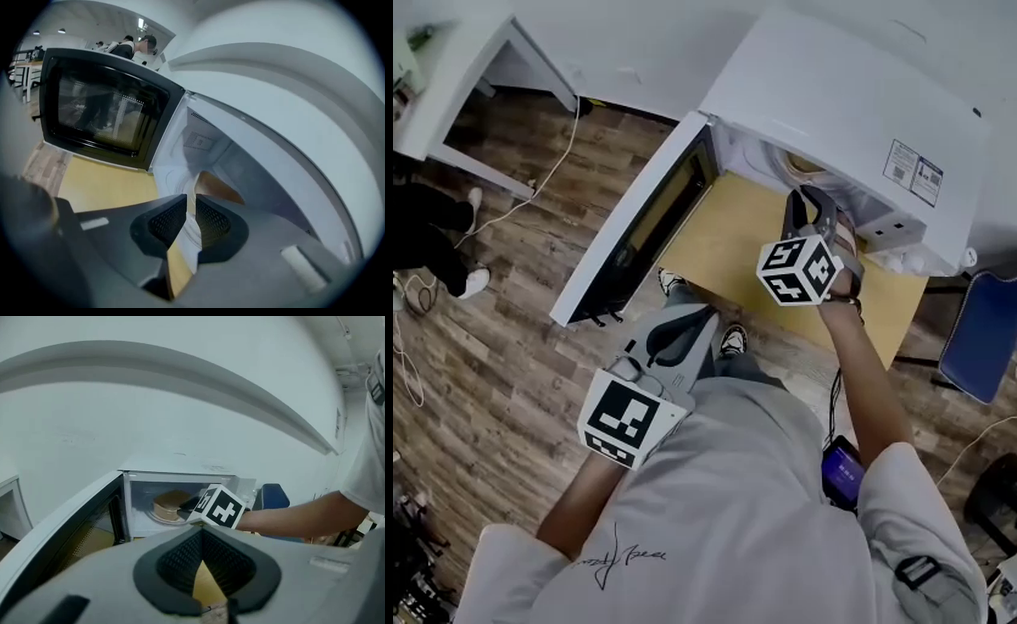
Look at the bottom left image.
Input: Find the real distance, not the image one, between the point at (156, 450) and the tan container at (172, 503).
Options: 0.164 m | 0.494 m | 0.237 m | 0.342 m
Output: 0.342 m
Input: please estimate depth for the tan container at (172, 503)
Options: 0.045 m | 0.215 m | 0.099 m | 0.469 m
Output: 0.469 m
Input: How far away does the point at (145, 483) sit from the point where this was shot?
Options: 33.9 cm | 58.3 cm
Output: 58.3 cm
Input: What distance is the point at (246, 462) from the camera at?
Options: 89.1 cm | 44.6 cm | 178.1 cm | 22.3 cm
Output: 89.1 cm
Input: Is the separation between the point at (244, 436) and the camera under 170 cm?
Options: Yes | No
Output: Yes
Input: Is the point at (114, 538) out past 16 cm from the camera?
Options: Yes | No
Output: Yes
